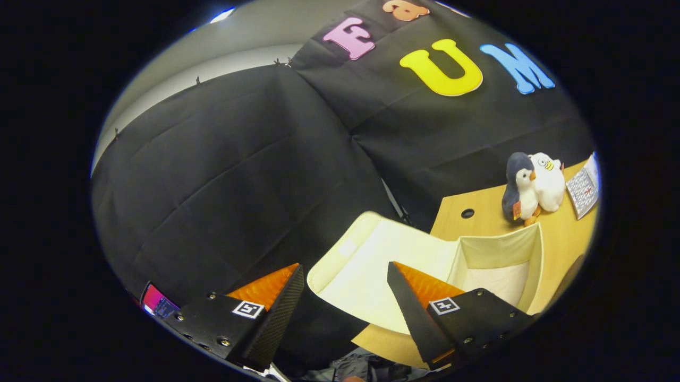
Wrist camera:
the spot at pixel <460, 220> further than 400 millimeters from cam
(A) No
(B) Yes
Answer: (B)
Quick check: how far is the spot at pixel <240, 173> from the spot at pixel <273, 231>?
(A) 272 millimeters
(B) 150 millimeters
Answer: (A)
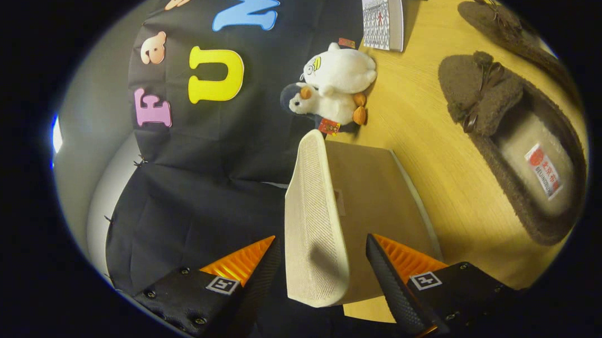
the wooden table near <423, 126> further than 100 millimeters from cam
(A) Yes
(B) No
Answer: (A)
Quick check: how far is the spot at pixel <364, 179> from the wooden table near <423, 126>?
(A) 28 millimeters
(B) 49 millimeters
(C) 149 millimeters
(D) 85 millimeters
Answer: (C)
